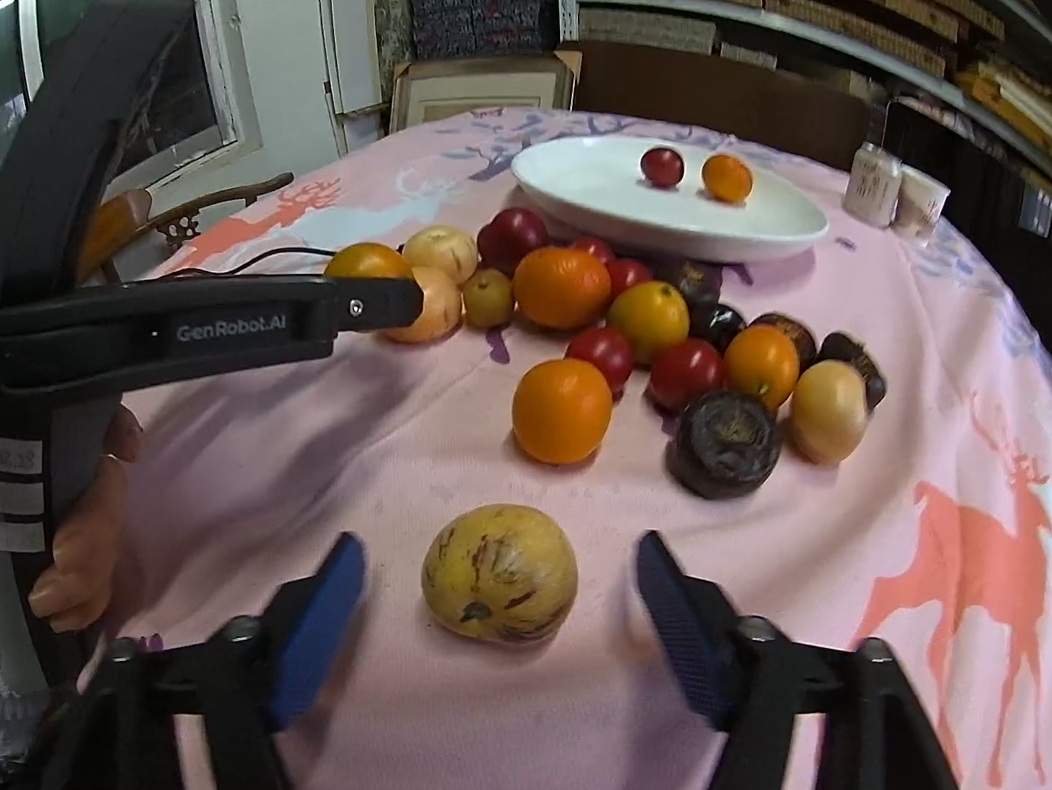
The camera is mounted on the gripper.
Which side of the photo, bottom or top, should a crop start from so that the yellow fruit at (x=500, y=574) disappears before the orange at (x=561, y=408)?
Bottom
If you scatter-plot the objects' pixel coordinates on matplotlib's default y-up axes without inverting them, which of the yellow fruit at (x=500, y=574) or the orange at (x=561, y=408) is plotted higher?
The yellow fruit
